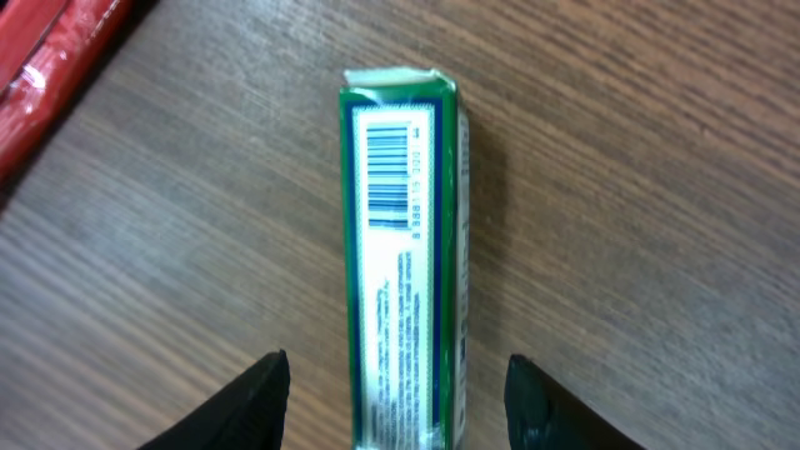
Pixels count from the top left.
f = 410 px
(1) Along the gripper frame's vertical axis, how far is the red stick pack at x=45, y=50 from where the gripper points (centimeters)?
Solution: 6.8 up
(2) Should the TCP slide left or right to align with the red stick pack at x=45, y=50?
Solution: left
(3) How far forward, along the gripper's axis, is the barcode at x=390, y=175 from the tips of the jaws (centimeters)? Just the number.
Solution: 1.1
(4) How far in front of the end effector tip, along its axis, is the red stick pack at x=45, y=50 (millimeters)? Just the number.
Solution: 65
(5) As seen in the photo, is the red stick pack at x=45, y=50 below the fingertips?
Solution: no
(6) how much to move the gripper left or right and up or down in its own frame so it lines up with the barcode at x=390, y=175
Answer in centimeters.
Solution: 0.1 left, 4.4 up
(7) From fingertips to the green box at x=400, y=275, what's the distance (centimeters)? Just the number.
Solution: 2.4
